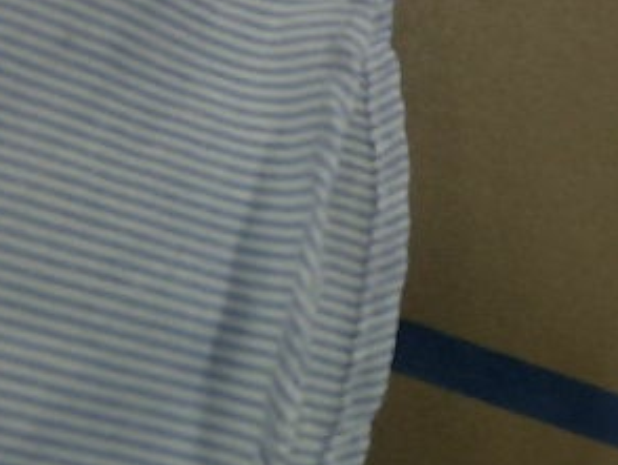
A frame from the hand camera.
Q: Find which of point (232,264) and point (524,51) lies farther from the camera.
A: It would be point (524,51).
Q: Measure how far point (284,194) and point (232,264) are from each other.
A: Looks like 1.5cm.
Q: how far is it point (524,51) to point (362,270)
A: The distance is about 5.6cm.
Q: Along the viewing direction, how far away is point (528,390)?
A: It's roughly 18.2cm from the lens.
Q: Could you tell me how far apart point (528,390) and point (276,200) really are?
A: I get 6.1cm.
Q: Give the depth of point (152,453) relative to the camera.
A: Point (152,453) sits about 15.5cm away.
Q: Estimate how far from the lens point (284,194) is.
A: 16.5cm or so.
